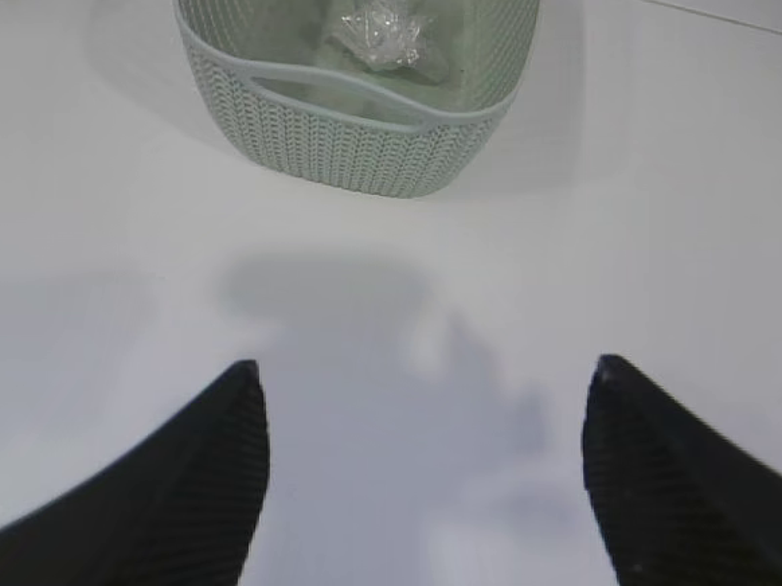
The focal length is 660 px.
Operator: Tell me the horizontal and vertical moves to align the end effector with the plastic sheet @ (386, 15). [m]
Robot: 0.015 to the left and 0.036 up
Operator: Test item: indicate whether the basket @ (347, 143) is located left or right of the gripper.
Robot: left
Operator: What forward distance along the gripper's axis separates the fingertips from the basket @ (347, 143) (m)?
Robot: 0.181
Operator: If we only count the gripper's forward direction, how far is the plastic sheet @ (386, 15) from the fingertips (m)?
Robot: 0.271
